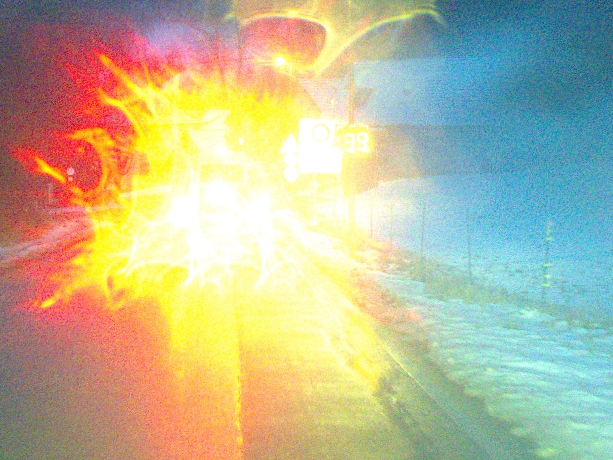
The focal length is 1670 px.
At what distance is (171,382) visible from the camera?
11810 mm

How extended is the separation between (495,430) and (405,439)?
25.3 inches

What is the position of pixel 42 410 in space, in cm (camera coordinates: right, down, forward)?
(-162, 110, 1023)

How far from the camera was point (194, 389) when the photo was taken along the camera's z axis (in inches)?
444

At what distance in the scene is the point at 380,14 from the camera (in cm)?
5009

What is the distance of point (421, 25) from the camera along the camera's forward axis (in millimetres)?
49925

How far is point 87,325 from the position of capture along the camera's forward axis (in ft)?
55.3

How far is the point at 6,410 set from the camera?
10.2 meters

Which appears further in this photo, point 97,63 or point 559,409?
point 97,63

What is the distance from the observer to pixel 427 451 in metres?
8.73

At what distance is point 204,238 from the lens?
2965 centimetres

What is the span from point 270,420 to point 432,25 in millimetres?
40689

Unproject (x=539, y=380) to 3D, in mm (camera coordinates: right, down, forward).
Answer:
(1608, 1028, 11621)

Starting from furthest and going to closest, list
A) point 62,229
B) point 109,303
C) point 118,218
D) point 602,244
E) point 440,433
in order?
point 62,229
point 602,244
point 118,218
point 109,303
point 440,433

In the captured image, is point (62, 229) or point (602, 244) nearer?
point (602, 244)

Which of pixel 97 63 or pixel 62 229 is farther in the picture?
pixel 97 63

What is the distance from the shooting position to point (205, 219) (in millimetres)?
29601

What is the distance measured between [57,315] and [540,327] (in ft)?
16.8

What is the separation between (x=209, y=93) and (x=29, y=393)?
129ft

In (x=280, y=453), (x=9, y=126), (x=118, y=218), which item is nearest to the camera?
(x=280, y=453)

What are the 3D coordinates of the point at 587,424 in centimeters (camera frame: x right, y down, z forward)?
(157, 107, 939)

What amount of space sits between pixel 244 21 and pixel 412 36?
5.05 meters

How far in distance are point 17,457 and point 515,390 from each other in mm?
3859
